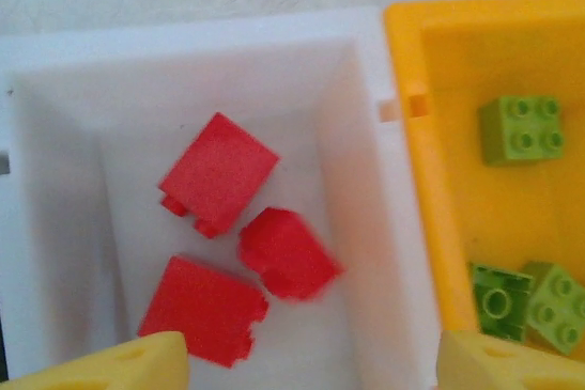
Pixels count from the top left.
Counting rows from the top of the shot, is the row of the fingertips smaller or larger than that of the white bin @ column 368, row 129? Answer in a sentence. The row number is larger for the fingertips.
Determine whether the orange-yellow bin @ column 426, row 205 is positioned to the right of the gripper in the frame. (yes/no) yes
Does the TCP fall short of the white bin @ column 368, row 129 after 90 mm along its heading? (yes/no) no
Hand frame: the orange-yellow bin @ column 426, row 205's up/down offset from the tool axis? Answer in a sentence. To line the gripper up with the orange-yellow bin @ column 426, row 205 in its own frame, it must move 12 mm up.
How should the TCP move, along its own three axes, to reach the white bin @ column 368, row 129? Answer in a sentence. It's 19 mm right, 32 mm up and 63 mm forward in the gripper's frame.
